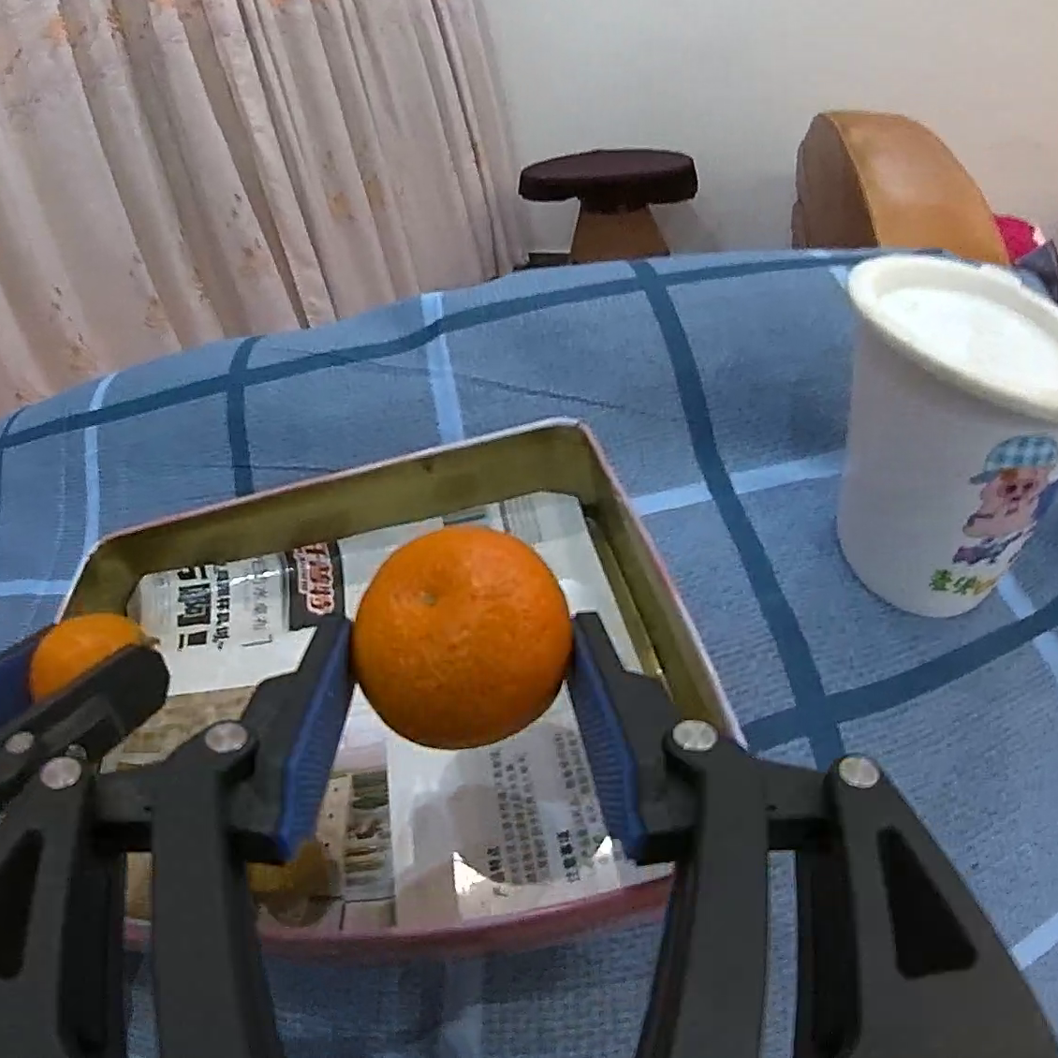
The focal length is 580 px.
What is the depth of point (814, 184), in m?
1.140
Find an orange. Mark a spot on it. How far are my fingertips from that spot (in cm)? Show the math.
Where the fingertips would meet: at (460, 641), depth ≈ 12.9 cm
Orange: at (464, 622), depth ≈ 10.1 cm
Forward = object depth - fingertip depth = 10.1 - 12.9 = -2.8 cm
Right of the fingertips ≈ 0.1 cm
Down from the fingertips ≈ -1.2 cm
Straight-line distance = √(forward² + right² + down²) = √((-2.8)² + 0.1² + (-1.2)²) = 3.0 cm
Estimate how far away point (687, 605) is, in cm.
17.9
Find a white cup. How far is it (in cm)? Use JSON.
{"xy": [938, 377], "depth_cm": 10.0}
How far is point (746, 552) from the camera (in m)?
0.188
